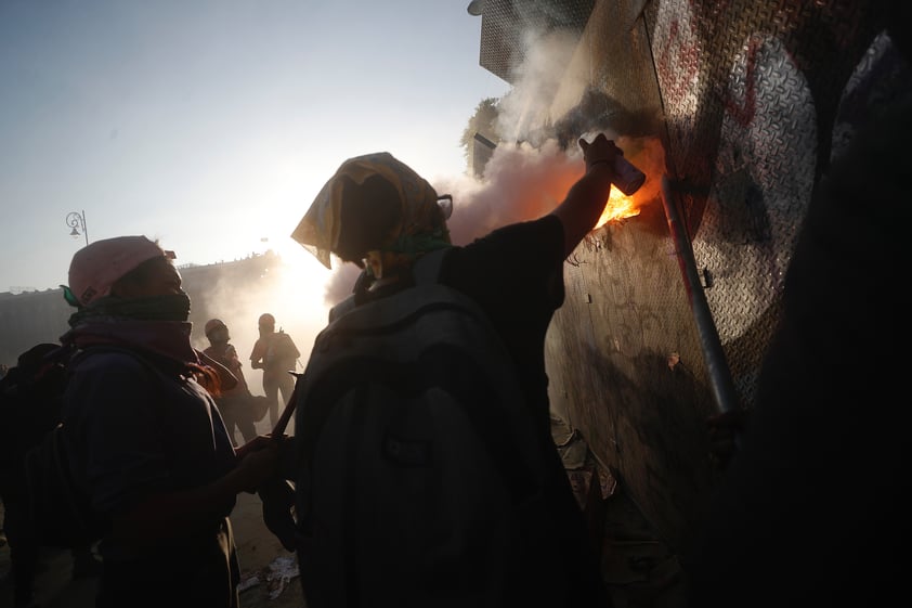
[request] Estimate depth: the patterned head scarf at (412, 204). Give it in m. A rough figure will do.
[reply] 1.15m
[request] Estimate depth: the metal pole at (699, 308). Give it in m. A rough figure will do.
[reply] 1.35m
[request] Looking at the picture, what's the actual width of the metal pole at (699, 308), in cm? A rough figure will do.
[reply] 4cm
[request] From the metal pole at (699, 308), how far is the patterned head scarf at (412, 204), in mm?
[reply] 839mm
